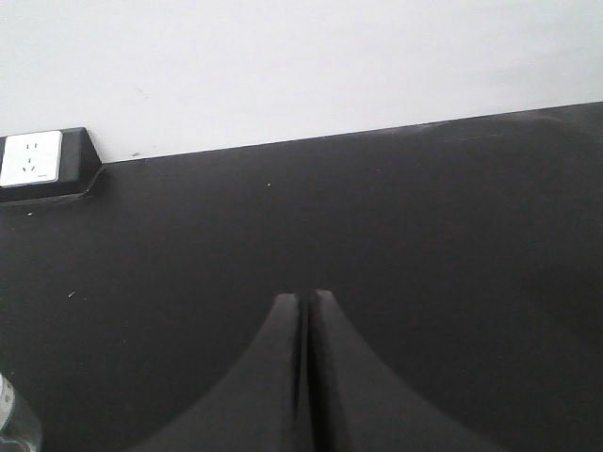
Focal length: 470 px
Find the distance between the spot at column 199, row 178 and the camera. (in inches) Just the number.
27.6
camera distance: the spot at column 171, row 167 less than the spot at column 109, row 284? Yes or no?
No.
how far the spot at column 57, row 61 from the spot at column 24, row 275
(in inches) Just the number.
12.4
Please report the distance between the lens and the spot at column 64, row 57. (in inches) Just the number.
26.6
Work out how far the spot at column 64, row 57 is from the spot at column 171, row 167. (in inches) Just the number.
8.3
